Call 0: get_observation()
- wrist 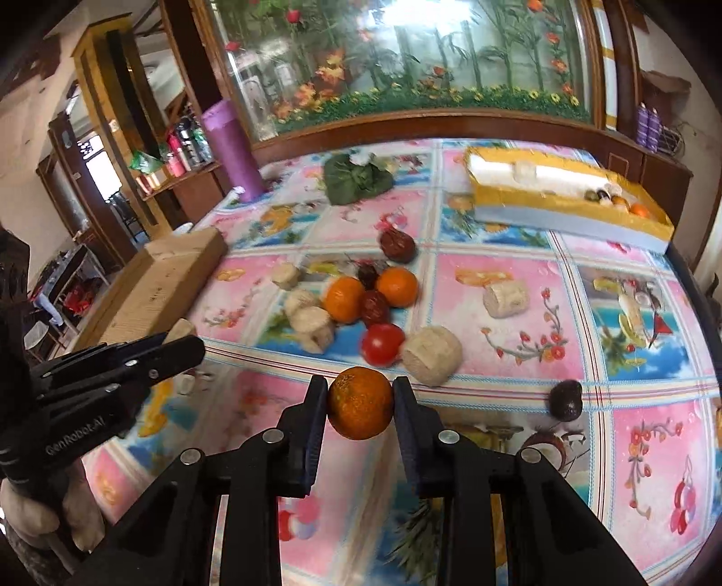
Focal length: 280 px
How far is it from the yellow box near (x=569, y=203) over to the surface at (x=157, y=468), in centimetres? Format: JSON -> {"result_cm": 46.2}
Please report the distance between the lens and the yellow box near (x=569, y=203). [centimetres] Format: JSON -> {"result_cm": 20.8}
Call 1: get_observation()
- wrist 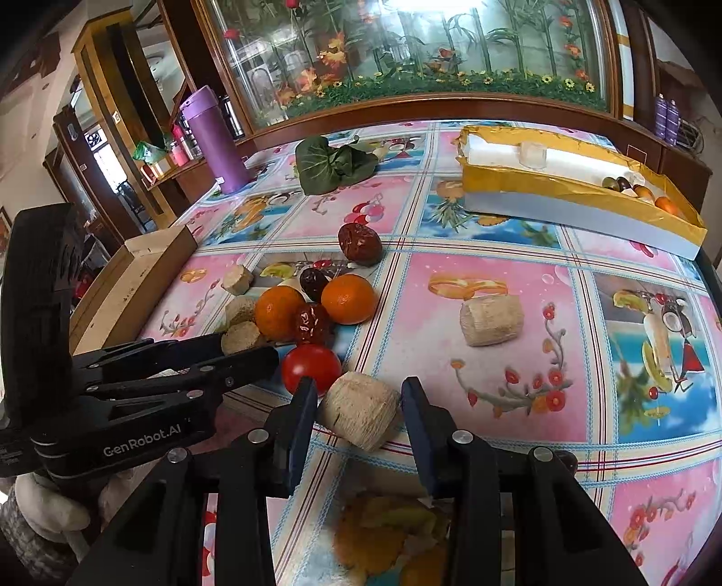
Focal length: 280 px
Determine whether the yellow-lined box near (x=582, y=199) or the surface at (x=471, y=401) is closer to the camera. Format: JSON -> {"result": "surface at (x=471, y=401)"}
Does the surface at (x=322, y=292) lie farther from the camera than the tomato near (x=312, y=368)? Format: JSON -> {"result": true}
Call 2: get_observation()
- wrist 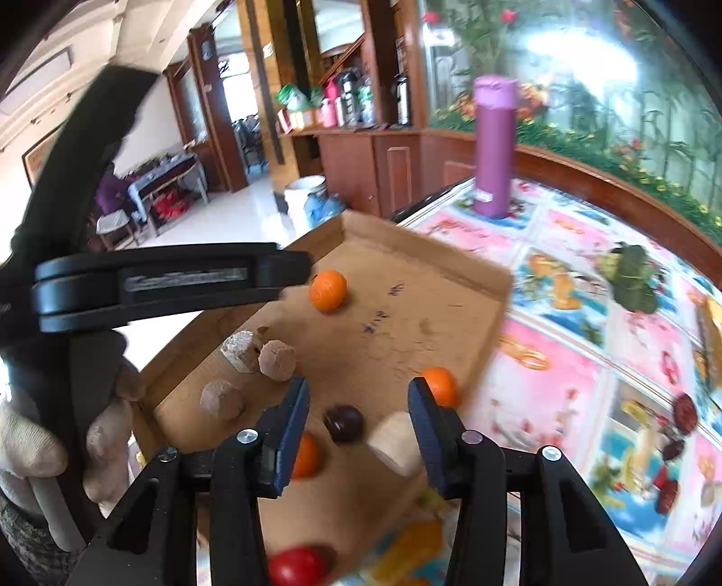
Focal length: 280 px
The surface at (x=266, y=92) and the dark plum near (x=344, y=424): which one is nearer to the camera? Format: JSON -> {"result": "dark plum near (x=344, y=424)"}
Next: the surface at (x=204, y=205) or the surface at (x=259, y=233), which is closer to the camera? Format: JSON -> {"result": "surface at (x=259, y=233)"}
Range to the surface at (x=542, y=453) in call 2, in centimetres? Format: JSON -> {"result_cm": 6.2}
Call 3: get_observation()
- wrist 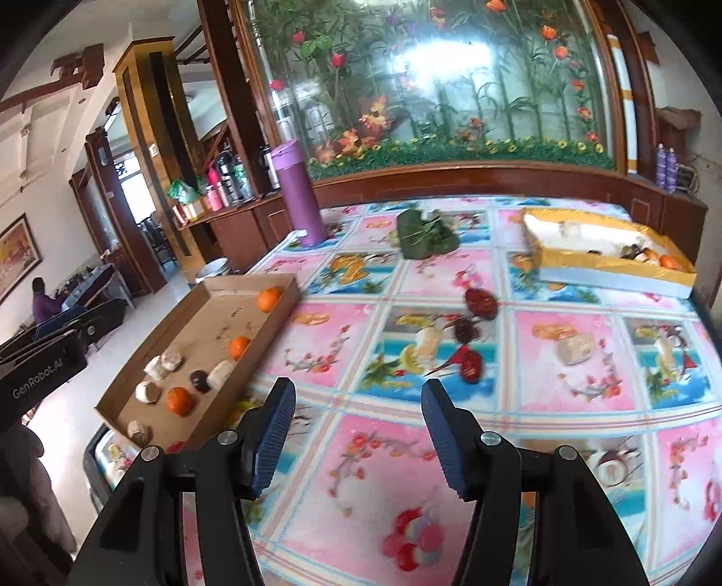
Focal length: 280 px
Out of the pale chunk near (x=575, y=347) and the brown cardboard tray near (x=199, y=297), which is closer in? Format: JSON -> {"result": "pale chunk"}
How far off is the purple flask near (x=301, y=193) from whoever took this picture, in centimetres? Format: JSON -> {"result_cm": 49.6}
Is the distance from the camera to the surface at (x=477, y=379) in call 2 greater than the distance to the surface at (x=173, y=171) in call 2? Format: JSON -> {"result": false}
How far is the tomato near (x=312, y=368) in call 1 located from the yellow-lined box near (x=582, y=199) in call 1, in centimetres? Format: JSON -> {"result_cm": 23.7}
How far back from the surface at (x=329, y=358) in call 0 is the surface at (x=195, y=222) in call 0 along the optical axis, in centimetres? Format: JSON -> {"result_cm": 136.3}
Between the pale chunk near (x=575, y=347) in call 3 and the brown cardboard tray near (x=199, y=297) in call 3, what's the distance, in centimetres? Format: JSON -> {"result_cm": 53.2}
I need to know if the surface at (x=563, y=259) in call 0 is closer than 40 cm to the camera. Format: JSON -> {"result": true}
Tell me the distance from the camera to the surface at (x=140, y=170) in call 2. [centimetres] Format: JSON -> {"result_cm": 274.3}
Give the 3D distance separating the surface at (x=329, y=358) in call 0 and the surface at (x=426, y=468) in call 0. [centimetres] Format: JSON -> {"result_cm": 14.5}
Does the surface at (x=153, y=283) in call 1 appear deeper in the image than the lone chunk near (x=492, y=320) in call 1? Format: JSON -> {"result": true}
